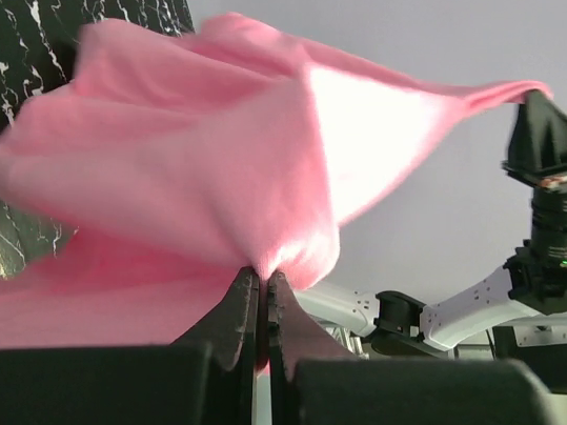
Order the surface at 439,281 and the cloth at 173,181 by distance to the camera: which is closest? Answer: The cloth at 173,181.
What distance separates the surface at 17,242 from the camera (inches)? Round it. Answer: 18 inches.
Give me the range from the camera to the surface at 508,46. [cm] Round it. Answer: 74 centimetres.
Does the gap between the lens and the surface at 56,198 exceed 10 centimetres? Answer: Yes.
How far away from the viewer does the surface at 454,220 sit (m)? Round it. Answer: 0.87 metres.
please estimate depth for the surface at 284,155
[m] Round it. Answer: 0.17 metres.
